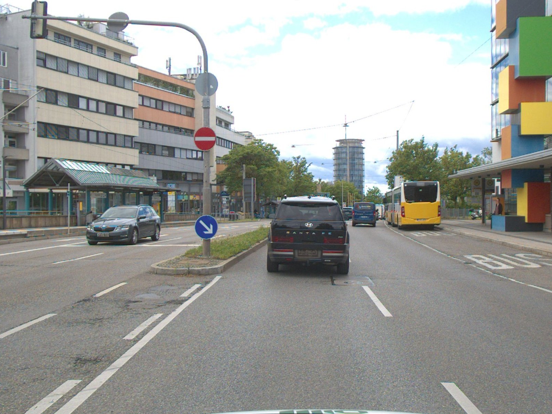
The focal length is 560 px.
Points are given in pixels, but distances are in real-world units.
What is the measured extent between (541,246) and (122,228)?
585 inches

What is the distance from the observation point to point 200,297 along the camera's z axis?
9238mm

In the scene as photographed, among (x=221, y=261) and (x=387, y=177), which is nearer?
(x=221, y=261)

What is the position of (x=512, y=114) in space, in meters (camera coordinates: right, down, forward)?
(13.10, -4.90, 30.45)

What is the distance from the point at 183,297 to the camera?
370 inches

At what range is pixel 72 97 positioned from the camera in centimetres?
6893

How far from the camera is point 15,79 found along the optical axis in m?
63.9

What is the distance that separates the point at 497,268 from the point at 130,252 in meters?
11.0

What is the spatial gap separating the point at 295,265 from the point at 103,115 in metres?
65.9

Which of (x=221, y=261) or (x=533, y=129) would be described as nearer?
(x=221, y=261)

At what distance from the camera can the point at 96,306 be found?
8.63 metres

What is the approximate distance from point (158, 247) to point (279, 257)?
28.9 ft

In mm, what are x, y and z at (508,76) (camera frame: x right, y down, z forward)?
(12486, -6660, 29465)

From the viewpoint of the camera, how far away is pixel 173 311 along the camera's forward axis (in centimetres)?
819

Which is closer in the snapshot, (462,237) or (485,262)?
(485,262)

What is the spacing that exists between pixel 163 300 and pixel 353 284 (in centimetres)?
407

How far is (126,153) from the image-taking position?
76799 mm

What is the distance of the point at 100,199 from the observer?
46388 mm

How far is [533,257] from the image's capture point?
1657cm

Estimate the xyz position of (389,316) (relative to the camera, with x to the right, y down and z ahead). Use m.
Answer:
(1.61, 1.48, 7.89)

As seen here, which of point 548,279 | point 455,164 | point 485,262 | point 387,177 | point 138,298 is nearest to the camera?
point 138,298

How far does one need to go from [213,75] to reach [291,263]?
218 inches

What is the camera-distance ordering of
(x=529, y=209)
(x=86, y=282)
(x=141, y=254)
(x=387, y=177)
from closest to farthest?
1. (x=86, y=282)
2. (x=141, y=254)
3. (x=529, y=209)
4. (x=387, y=177)
